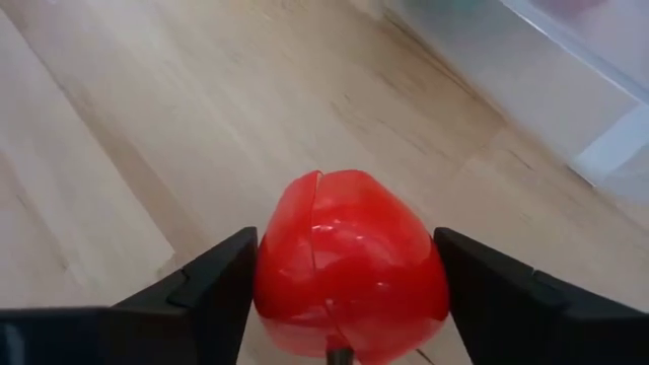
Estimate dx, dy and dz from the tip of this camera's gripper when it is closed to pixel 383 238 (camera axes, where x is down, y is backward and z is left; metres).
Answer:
(-0.005, 0.028, -0.004)

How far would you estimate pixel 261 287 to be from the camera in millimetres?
84

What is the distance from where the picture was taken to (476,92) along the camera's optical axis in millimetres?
133

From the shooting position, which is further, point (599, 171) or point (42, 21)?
point (42, 21)

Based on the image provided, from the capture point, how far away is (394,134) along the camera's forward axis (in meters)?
0.14

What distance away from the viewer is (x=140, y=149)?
15.8cm

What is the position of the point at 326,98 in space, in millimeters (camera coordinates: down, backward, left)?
(-38, -145, -1)

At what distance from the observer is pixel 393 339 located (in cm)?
8.2

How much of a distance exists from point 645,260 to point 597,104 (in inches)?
2.27

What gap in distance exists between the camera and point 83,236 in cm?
15.3

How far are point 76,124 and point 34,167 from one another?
31 mm

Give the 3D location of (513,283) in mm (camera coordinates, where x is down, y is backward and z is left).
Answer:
(21, -70, -41)

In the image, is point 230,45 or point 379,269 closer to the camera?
point 379,269

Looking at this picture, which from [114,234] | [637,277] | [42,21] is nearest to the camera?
[637,277]

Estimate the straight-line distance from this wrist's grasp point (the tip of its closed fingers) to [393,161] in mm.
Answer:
41

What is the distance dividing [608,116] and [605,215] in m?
0.04

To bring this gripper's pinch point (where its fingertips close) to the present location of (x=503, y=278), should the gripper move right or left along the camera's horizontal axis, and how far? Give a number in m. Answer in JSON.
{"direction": "right", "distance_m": 0.030}

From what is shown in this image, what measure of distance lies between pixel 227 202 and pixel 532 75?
0.14 metres

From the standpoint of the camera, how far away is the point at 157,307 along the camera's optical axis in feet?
0.19

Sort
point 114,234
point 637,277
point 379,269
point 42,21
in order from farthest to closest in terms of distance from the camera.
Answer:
point 42,21
point 114,234
point 637,277
point 379,269

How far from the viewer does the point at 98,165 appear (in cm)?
16.0

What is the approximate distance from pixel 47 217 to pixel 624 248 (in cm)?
24.3

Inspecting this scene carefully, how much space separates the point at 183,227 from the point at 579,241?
0.15 meters

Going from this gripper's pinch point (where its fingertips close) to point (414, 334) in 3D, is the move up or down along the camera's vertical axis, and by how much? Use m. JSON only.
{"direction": "down", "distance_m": 0.019}

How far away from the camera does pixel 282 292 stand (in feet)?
0.26

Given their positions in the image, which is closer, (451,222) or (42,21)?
(451,222)

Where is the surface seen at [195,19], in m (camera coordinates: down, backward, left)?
(-0.085, -0.168, 0.066)
